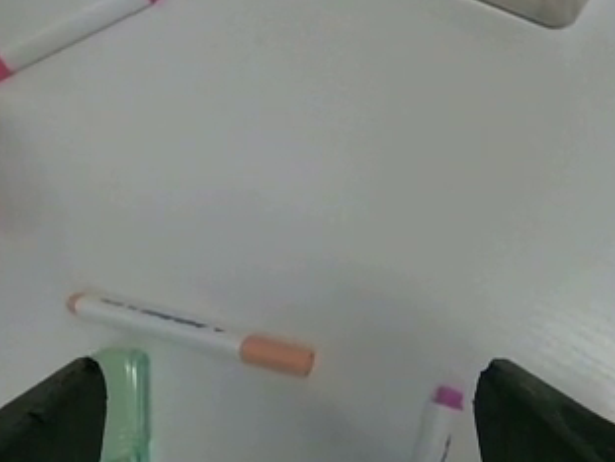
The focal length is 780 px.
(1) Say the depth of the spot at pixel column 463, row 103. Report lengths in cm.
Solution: Roughly 33.4 cm from the viewpoint.
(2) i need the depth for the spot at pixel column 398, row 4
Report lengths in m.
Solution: Roughly 0.353 m.
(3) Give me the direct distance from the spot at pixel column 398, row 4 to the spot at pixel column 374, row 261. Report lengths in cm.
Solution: Around 11.8 cm, point to point.
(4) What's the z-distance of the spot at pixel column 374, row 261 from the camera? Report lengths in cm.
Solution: 33.0 cm or so.
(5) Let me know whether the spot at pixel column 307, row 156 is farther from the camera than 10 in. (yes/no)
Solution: yes
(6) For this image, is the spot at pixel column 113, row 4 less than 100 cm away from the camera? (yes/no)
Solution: yes
